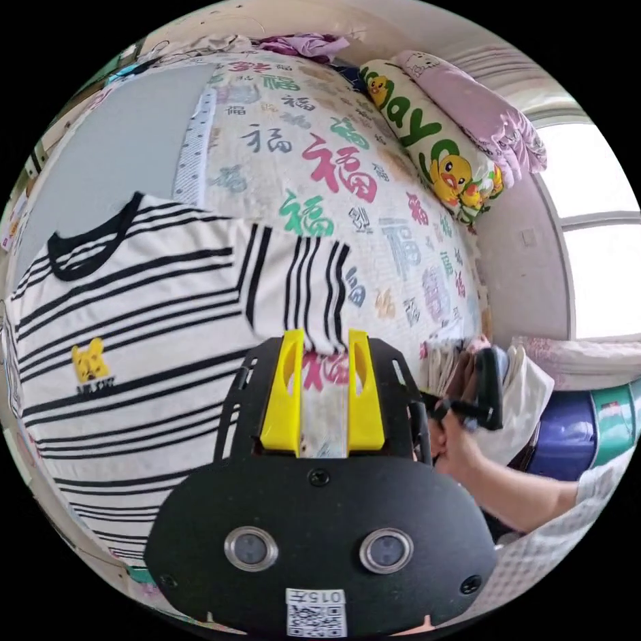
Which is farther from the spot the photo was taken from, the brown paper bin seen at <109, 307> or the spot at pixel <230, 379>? I can't spot any brown paper bin.
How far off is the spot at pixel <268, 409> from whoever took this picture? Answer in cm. The spot at pixel <268, 409> is at a depth of 7.1 centimeters.
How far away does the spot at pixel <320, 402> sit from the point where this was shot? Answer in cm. Looking through the camera, the spot at pixel <320, 402> is about 35.5 centimeters away.
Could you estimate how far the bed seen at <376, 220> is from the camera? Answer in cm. The z-distance from the camera to the bed seen at <376, 220> is 43.4 centimeters.
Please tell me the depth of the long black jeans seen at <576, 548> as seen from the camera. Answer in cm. I don't see the long black jeans anywhere in the frame.
